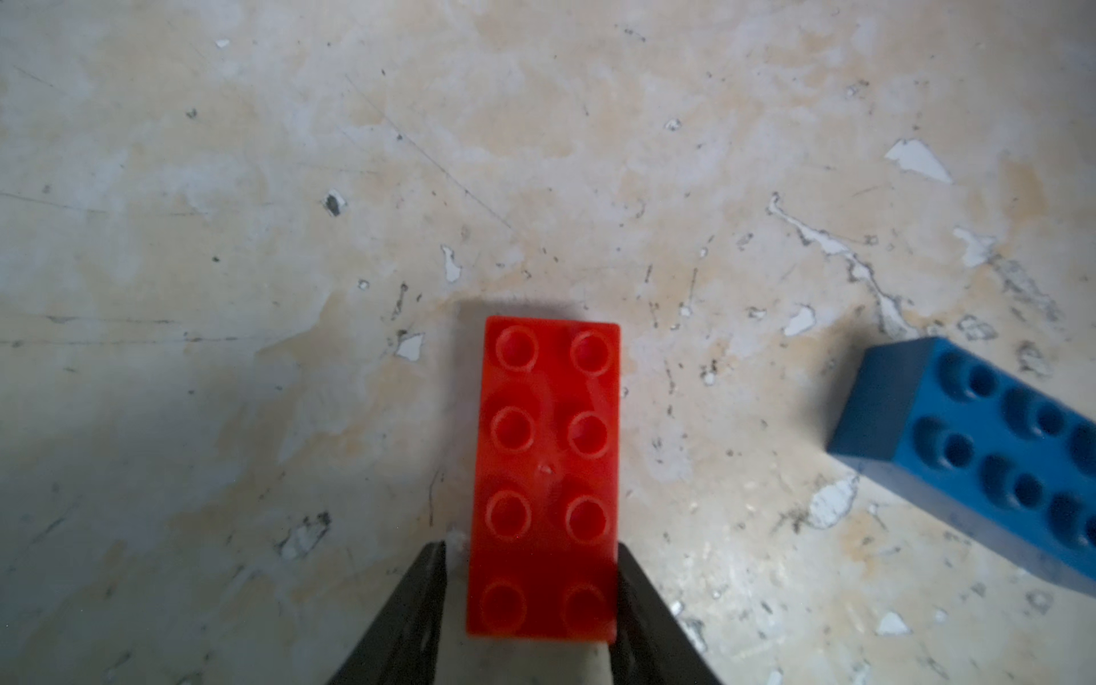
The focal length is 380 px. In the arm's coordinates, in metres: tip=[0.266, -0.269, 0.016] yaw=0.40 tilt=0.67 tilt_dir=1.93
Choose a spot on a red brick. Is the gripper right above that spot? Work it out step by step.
Red brick: at (546, 474)
Where the gripper would land: (530, 561)
Offset right in the picture ≈ 0.003 m
Offset up in the picture ≈ 0.022 m
Picture right, in the arm's axes = (cos(yaw), sin(yaw)) = (cos(0.40), sin(0.40)) = (0.921, 0.389)
Picture up, in the arm's axes = (-sin(yaw), cos(yaw)) = (-0.389, 0.921)
Move = offset right × picture right + offset up × picture up = 0.003 × (0.921, 0.389) + 0.022 × (-0.389, 0.921) = (-0.006, 0.021) m
New position = tip + move = (0.266, -0.269) + (-0.006, 0.021) = (0.260, -0.248) m
Distance to move = √((-0.006)² + 0.021²) = 0.022 m
Lined up (within 0.02 m)? 0.022 ≥ 0.02, so no
